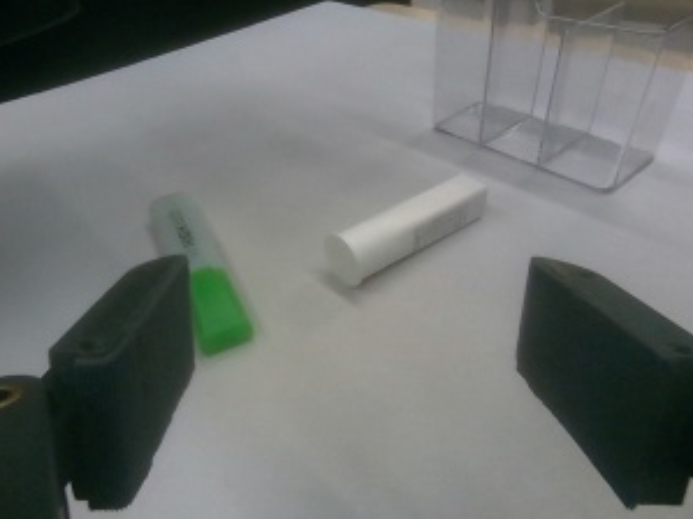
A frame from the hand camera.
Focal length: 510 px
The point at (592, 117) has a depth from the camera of 27cm.
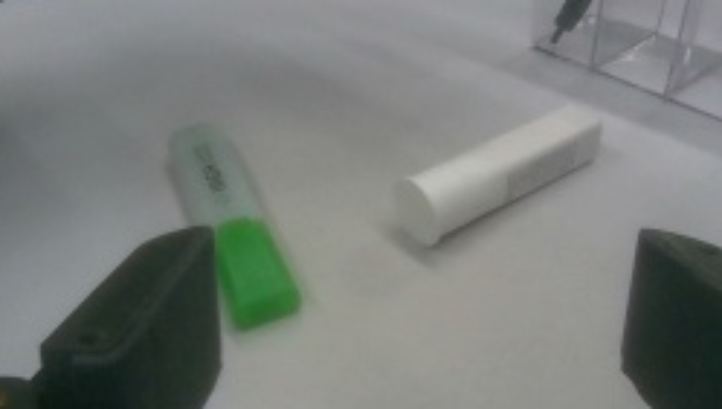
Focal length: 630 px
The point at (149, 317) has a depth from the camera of 7cm.
